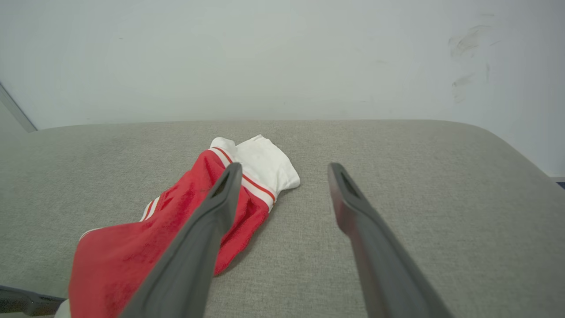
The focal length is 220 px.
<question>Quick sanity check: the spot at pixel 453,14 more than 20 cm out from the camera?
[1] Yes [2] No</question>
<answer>1</answer>
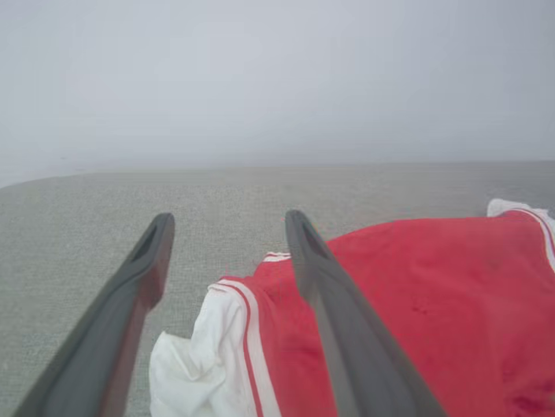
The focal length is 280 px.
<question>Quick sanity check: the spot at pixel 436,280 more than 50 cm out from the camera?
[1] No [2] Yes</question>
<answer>1</answer>
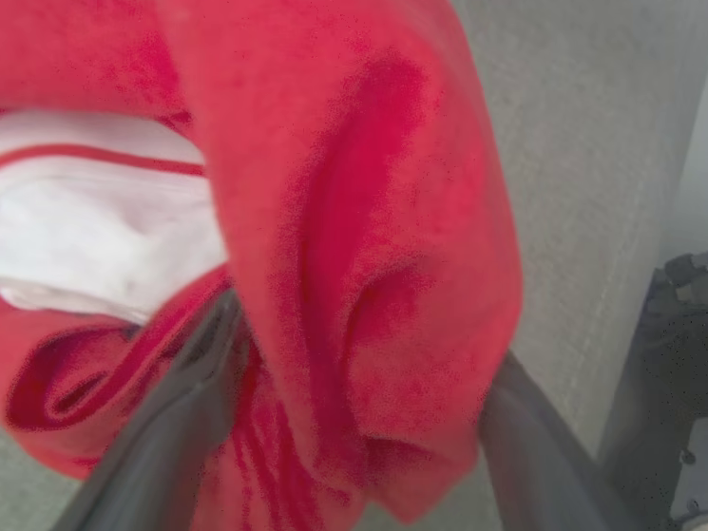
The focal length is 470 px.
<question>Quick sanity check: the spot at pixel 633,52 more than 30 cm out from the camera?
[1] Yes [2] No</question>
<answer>2</answer>
